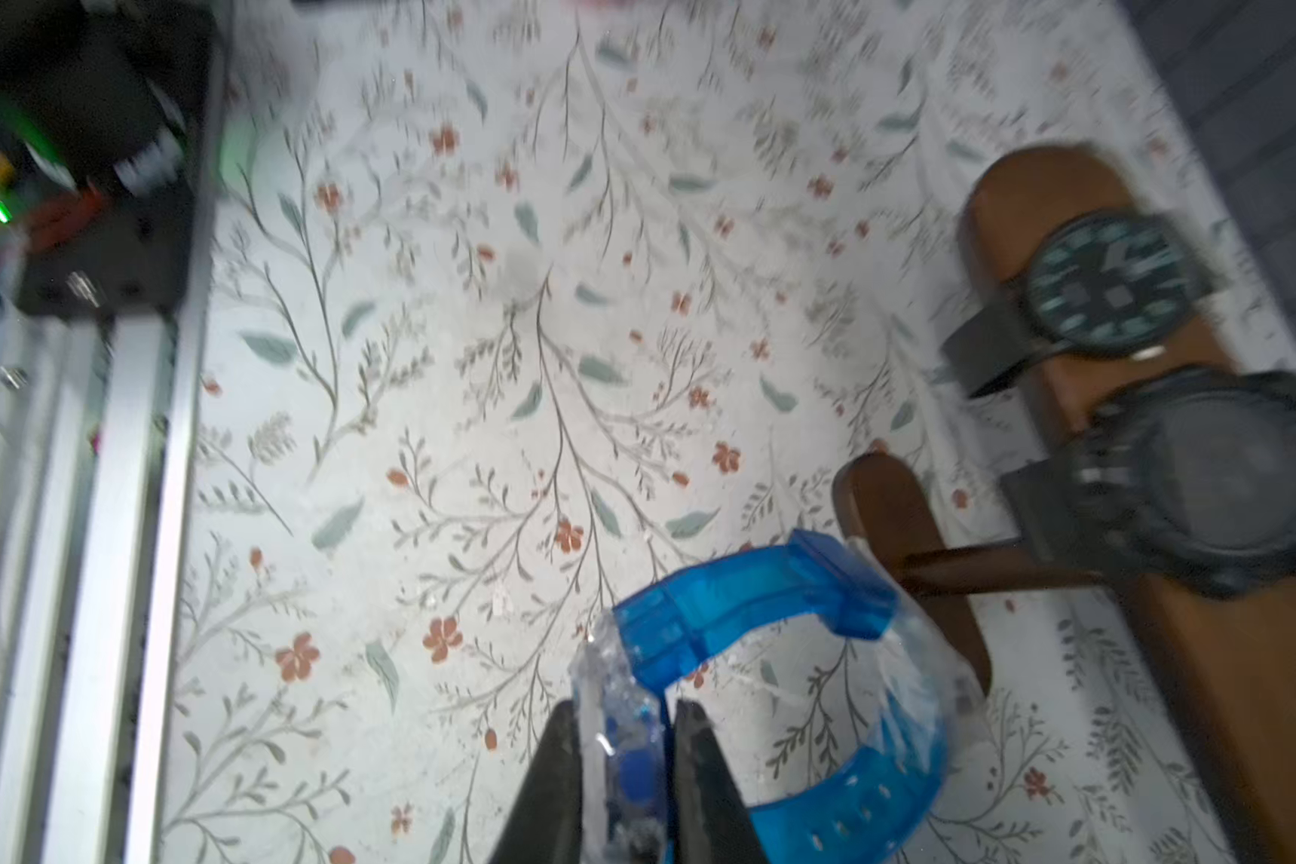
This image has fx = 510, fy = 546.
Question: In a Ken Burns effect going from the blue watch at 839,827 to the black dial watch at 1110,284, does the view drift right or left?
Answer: right

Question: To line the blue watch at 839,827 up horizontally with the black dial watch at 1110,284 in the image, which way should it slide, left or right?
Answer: right

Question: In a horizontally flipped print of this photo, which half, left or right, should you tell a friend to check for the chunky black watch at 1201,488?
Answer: left

